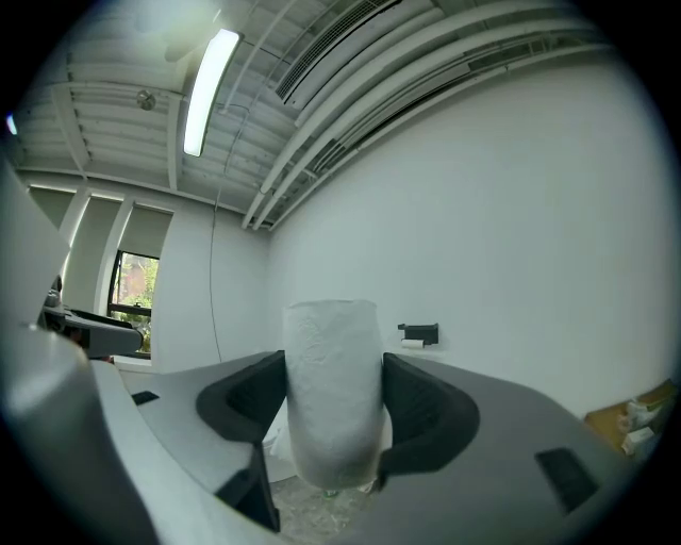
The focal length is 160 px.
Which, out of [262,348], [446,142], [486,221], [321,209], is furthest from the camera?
[262,348]

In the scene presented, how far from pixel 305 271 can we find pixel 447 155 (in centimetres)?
149.5

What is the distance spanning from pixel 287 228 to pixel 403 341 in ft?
6.62

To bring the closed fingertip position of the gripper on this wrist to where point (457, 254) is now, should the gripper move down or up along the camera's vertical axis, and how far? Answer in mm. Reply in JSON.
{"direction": "up", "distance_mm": 138}

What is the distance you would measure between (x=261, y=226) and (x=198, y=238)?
3.249 feet

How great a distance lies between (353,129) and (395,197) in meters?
0.79

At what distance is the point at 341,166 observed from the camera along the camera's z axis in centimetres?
150.6

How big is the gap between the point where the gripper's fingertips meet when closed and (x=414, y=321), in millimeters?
800

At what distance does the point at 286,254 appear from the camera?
2.03 meters

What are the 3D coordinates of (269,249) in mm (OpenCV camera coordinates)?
(-1183, -390, 2594)

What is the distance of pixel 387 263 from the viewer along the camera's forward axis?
3.125 feet

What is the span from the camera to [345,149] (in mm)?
1331

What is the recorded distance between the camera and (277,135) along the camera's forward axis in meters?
1.34

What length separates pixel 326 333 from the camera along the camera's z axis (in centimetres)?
7.7

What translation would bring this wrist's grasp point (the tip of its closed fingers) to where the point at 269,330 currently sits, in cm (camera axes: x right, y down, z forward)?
(-97.6, 76.4, 199.2)

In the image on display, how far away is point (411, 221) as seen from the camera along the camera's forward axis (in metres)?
0.88

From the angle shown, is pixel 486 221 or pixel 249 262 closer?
pixel 486 221

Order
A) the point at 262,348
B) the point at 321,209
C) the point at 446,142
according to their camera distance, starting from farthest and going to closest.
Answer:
the point at 262,348 → the point at 321,209 → the point at 446,142

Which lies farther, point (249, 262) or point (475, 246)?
point (249, 262)

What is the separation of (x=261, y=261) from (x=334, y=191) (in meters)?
1.68

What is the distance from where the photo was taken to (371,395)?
0.07m

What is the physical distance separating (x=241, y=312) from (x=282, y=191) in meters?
1.73

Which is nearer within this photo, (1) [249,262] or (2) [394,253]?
(2) [394,253]

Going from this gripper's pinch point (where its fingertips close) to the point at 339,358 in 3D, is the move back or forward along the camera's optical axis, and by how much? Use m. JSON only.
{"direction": "back", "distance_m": 0.032}

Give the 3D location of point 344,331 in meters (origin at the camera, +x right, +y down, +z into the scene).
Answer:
(0.002, 0.030, 0.079)

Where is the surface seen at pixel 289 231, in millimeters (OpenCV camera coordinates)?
(-669, -555, 2090)

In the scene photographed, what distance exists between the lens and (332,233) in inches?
55.29
